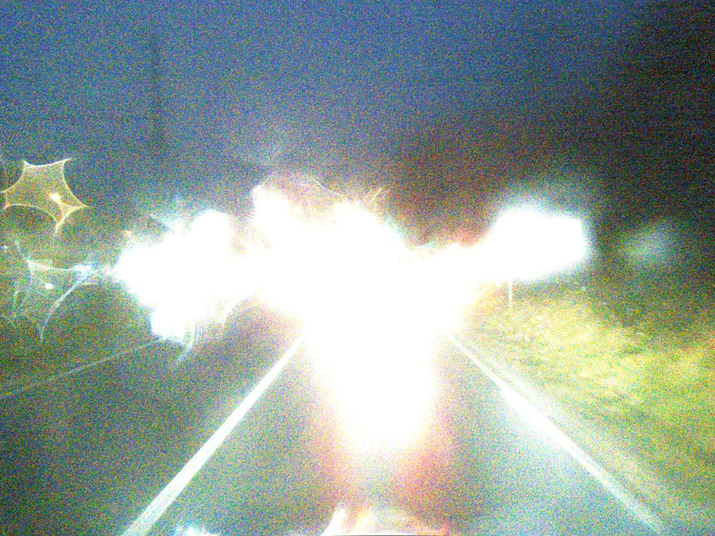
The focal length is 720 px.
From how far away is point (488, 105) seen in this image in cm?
1704

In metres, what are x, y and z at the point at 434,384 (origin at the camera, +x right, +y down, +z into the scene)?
(1.46, 2.11, 13.65)

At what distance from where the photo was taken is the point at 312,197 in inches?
542

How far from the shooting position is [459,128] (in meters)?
17.2

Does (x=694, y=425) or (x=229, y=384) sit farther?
(x=229, y=384)

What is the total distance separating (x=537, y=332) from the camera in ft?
44.5

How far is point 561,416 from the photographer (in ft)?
23.8

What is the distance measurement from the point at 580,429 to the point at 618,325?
520 centimetres

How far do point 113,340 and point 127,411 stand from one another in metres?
6.95

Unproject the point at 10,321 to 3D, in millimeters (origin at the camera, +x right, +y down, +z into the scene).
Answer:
(-7921, 1169, 16790)

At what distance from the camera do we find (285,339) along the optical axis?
1382 cm

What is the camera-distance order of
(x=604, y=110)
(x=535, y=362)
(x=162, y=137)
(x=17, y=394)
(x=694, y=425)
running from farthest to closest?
(x=162, y=137), (x=604, y=110), (x=535, y=362), (x=17, y=394), (x=694, y=425)

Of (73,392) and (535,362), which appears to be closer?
(73,392)

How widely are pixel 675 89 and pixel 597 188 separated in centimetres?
275

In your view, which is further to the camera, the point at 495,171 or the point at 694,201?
the point at 495,171

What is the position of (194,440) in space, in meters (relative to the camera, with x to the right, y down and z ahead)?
(-1.44, 1.45, 6.45)

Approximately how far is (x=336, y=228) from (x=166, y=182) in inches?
869

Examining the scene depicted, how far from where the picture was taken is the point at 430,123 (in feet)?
56.7

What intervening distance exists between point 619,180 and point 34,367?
12947 millimetres

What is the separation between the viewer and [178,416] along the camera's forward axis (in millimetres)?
7433

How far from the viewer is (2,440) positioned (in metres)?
6.58

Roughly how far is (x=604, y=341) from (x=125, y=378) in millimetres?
6881

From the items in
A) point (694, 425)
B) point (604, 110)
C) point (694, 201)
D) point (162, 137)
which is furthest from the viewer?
point (162, 137)
